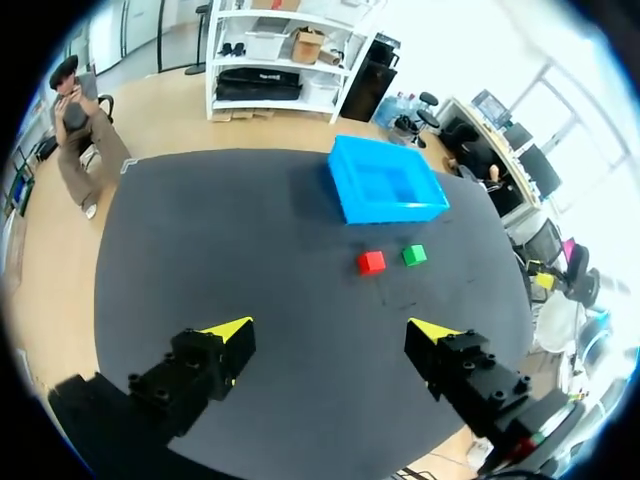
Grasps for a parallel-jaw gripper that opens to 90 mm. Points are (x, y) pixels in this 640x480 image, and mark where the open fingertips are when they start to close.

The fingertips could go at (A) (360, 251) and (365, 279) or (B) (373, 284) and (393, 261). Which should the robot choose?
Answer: A

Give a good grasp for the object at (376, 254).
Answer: [[368, 249], [376, 281]]

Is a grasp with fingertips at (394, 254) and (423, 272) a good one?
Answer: No

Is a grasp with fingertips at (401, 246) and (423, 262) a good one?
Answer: Yes

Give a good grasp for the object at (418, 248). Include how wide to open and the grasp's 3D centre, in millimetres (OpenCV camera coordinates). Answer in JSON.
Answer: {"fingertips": [[397, 247], [425, 266]], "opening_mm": 73, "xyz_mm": [156, 24, 377]}

